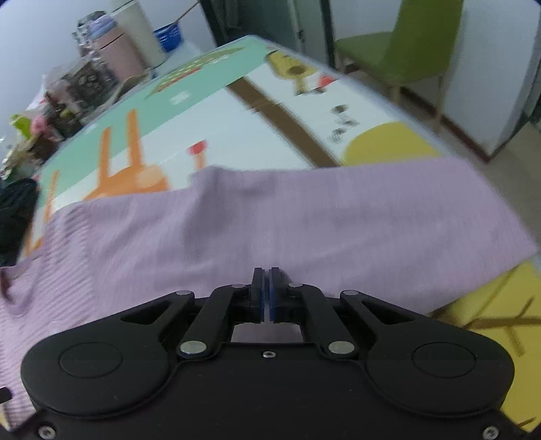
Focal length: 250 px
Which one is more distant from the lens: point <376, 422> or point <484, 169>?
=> point <484, 169>
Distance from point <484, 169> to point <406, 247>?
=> around 1249 millimeters
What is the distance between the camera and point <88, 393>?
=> around 33 millimeters
